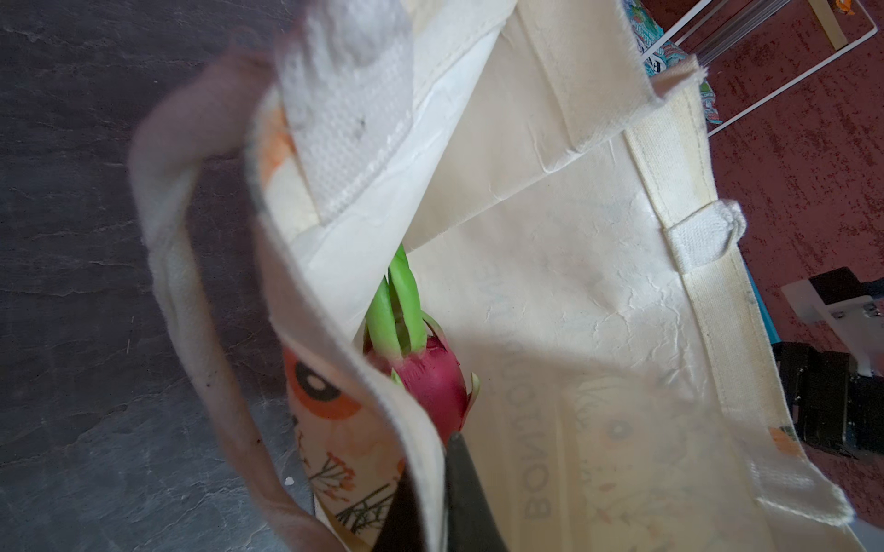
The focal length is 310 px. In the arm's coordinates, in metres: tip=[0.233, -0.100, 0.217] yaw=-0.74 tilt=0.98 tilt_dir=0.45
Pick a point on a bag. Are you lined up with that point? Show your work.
Bag: pixel (535, 175)
Going straight down, the gripper lands at: (314, 433)
Gap right in the image ≈ 0.044 m
Gap up in the image ≈ 0.107 m
Image right, in the arm's axes = (cos(yaw), sin(yaw)) = (cos(-0.74), sin(-0.74)) = (0.738, -0.674)
Image up, in the arm's axes = (-sin(yaw), cos(yaw)) = (0.674, 0.738)
Move = gap right × image right + gap up × image up = 0.044 × (0.738, -0.674) + 0.107 × (0.674, 0.738) = (0.105, 0.049) m
Target = tip + move = (0.233, -0.100) + (0.105, 0.049) = (0.338, -0.051) m
Distance to move = √(0.105² + 0.049²) = 0.116 m
Lined up (within 0.02 m)? 0.116 ≥ 0.02, so no
